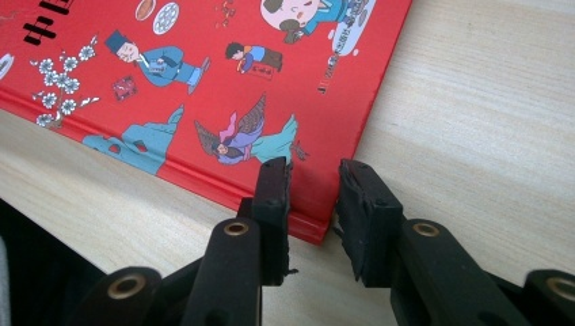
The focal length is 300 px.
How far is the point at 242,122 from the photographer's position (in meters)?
0.107

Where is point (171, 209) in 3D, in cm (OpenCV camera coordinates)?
(-5.3, 2.2, 13.5)

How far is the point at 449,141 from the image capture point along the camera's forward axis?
0.118 metres

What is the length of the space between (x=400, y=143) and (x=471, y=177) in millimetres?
29

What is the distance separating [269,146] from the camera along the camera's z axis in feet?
0.334

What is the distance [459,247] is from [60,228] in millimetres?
170

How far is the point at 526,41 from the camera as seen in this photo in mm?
124

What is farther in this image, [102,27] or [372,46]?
[102,27]

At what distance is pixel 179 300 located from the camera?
0.061 meters

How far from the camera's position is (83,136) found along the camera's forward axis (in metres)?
0.140

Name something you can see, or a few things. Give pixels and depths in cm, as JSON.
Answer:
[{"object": "red cover", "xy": [299, 197], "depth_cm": 9.7}]

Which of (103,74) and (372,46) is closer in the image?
(372,46)

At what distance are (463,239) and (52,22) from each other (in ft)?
0.750

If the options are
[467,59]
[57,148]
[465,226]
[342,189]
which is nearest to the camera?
[342,189]

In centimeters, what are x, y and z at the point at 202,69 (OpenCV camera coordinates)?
(-3.4, -3.8, 12.0)

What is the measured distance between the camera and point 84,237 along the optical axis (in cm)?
14.0

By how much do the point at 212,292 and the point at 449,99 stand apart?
0.393 feet

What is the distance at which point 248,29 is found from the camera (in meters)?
0.119
